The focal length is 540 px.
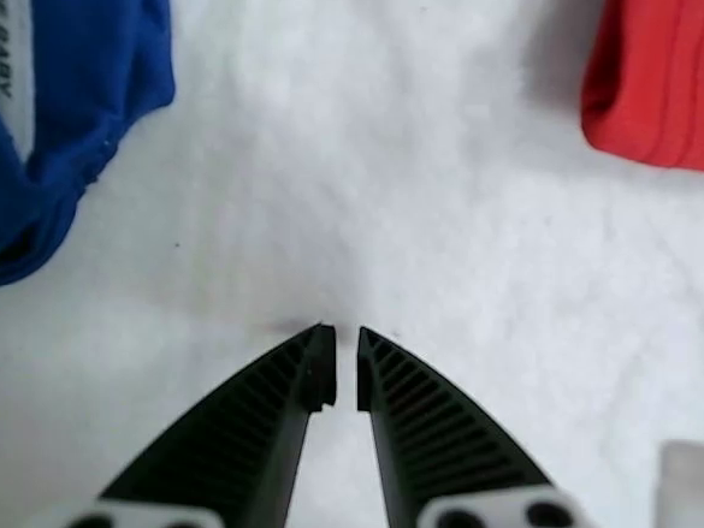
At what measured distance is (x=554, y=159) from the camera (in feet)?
0.375

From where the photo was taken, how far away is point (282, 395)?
0.344 ft

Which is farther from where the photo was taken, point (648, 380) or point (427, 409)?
point (648, 380)

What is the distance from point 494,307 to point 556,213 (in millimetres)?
25

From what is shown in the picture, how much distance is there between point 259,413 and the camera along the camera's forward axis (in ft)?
0.323

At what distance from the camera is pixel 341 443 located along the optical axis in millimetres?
139

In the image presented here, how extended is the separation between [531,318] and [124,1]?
0.341 ft

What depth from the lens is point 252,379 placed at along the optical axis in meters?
0.107

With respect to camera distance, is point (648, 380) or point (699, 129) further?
point (648, 380)

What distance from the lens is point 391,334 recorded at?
12.9cm

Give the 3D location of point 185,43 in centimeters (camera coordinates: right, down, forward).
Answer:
(-3.3, -4.4, 11.0)

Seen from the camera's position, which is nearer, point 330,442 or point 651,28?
point 651,28

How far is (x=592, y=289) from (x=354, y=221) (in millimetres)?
56

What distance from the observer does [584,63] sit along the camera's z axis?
0.108 meters

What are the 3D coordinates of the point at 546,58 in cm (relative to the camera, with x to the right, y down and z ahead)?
(3.9, -4.1, 10.8)

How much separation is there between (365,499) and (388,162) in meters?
0.089

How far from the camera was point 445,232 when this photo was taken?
120 millimetres

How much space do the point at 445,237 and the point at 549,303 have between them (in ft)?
0.095

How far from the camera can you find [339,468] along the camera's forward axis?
141 millimetres

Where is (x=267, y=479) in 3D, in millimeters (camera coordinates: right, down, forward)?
(-13, 34, 86)

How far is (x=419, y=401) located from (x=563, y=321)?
46 millimetres
